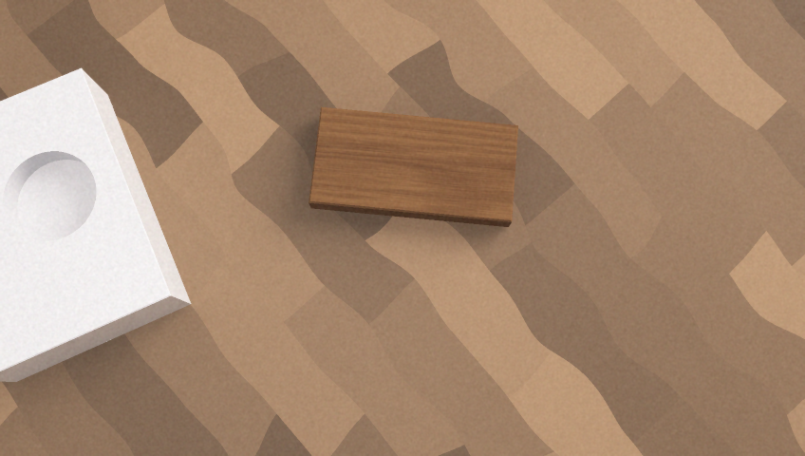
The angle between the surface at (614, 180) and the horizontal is 0°.
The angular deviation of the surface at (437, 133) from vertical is 90°.
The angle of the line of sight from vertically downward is 12°.
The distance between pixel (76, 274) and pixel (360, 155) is 14.1 cm.
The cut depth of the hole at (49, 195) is 1.3 cm.
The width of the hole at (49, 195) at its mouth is 4.2 cm.
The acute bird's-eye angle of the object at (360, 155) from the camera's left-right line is 6°.
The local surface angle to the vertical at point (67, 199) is 90°.
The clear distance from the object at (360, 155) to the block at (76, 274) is 7.2 cm.
